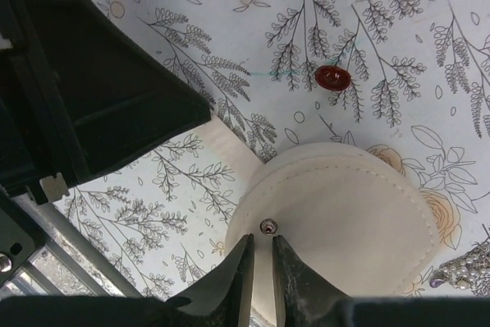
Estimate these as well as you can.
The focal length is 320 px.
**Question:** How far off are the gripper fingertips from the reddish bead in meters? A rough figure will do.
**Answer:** I'd put it at 0.09 m.

